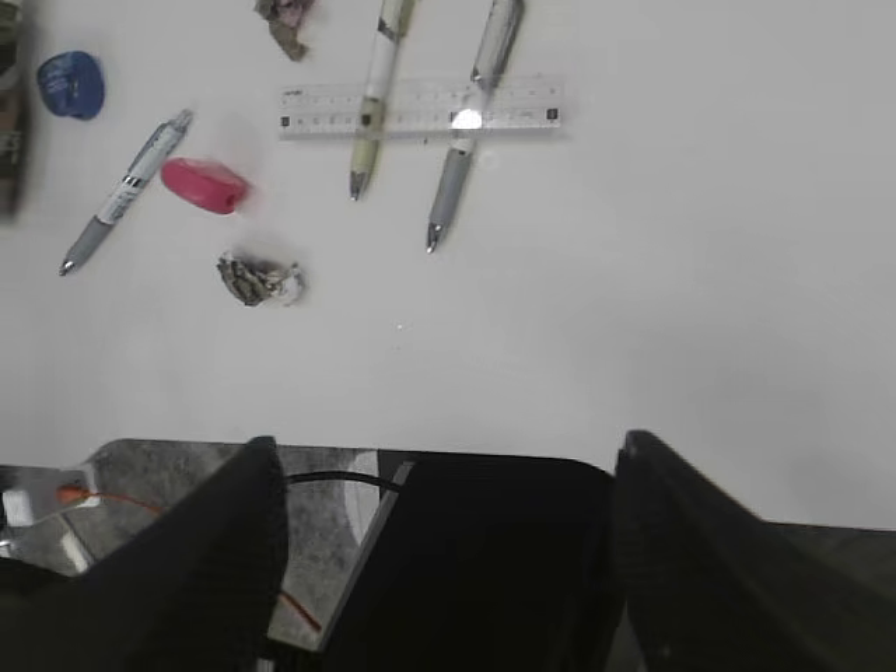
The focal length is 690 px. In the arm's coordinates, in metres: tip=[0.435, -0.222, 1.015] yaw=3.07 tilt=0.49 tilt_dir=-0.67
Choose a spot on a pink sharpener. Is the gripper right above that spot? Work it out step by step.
Pink sharpener: pixel (210, 185)
Spot straight below the gripper: (627, 291)
Gap right in the picture ≈ -0.224 m
Gap up in the picture ≈ 0.052 m
Picture right, in the arm's axes = (cos(yaw), sin(yaw)) = (cos(3.07), sin(3.07)) = (-0.997, 0.072)
Picture up, in the arm's axes = (-sin(yaw), cos(yaw)) = (-0.072, -0.997)
Move = gap right · picture right + gap up · picture up = -0.224 · (-0.997, 0.072) + 0.052 · (-0.072, -0.997) = (0.220, -0.068) m
Goal = tip + move = (0.435, -0.222) + (0.220, -0.068) = (0.655, -0.290) m
Length of the move = √(0.220² + (-0.068)²) = 0.230 m
Lined up (within 0.02 m)? 0.230 ≥ 0.02, so no
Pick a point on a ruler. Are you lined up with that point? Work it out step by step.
Ruler: pixel (527, 104)
Spot straight below the gripper: (627, 291)
Gap right in the picture ≈ -0.051 m
Gap up in the picture ≈ 0.090 m
Picture right, in the arm's axes = (cos(yaw), sin(yaw)) = (cos(3.07), sin(3.07)) = (-0.997, 0.072)
Picture up, in the arm's axes = (-sin(yaw), cos(yaw)) = (-0.072, -0.997)
Move = gap right · picture right + gap up · picture up = -0.051 · (-0.997, 0.072) + 0.090 · (-0.072, -0.997) = (0.044, -0.093) m
Goal = tip + move = (0.435, -0.222) + (0.044, -0.093) = (0.479, -0.315) m
Length of the move = √(0.044² + (-0.093)²) = 0.103 m
Lined up (within 0.02 m)? 0.103 ≥ 0.02, so no
